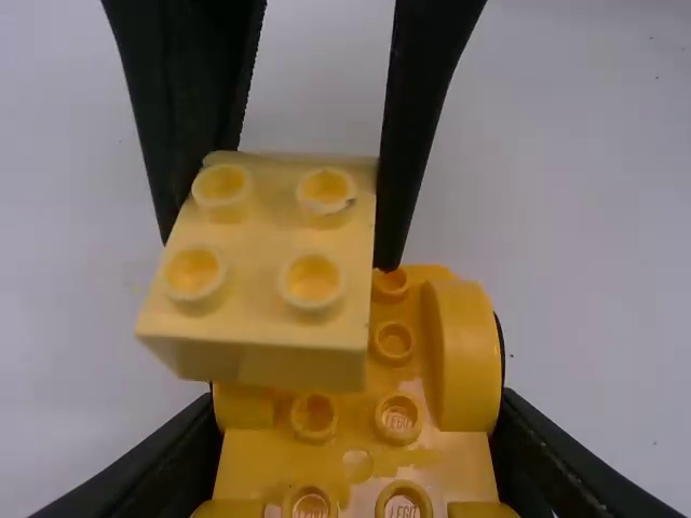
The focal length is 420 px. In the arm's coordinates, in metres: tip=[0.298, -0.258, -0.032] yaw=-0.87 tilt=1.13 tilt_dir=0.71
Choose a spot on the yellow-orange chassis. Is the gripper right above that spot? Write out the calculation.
Yellow-orange chassis: at (356, 465)
Where the gripper would land: (356, 415)
Error right in the image ≈ 0.000 m
Error up in the image ≈ -0.014 m
Image right, in the arm's axes = (cos(yaw), sin(yaw)) = (cos(-0.87), sin(-0.87)) = (0.645, -0.764)
Image up, in the arm's axes = (-sin(yaw), cos(yaw)) = (0.764, 0.645)
Move = error right × image right + error up × image up = 0.000 × (0.645, -0.764) + (-0.014) × (0.764, 0.645) = (-0.011, -0.009) m
Goal = tip + move = (0.298, -0.258) + (-0.011, -0.009) = (0.287, -0.267) m
Distance to move = √((-0.011)² + (-0.009)²) = 0.014 m
Lined up (within 0.02 m)? 0.014 < 0.02, so yes
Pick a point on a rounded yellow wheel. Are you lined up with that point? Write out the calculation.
Rounded yellow wheel: at (466, 357)
Where the gripper would land: (356, 415)
Error right in the image ≈ 0.021 m
Error up in the image ≈ 0.003 m
Image right, in the arm's axes = (cos(yaw), sin(yaw)) = (cos(-0.87), sin(-0.87)) = (0.645, -0.764)
Image up, in the arm's axes = (-sin(yaw), cos(yaw)) = (0.764, 0.645)
Move = error right × image right + error up × image up = 0.021 × (0.645, -0.764) + 0.003 × (0.764, 0.645) = (0.016, -0.014) m
Goal = tip + move = (0.298, -0.258) + (0.016, -0.014) = (0.314, -0.272) m
Distance to move = √(0.016² + (-0.014)²) = 0.021 m
Lined up (within 0.02 m)? 0.021 ≥ 0.02, so no
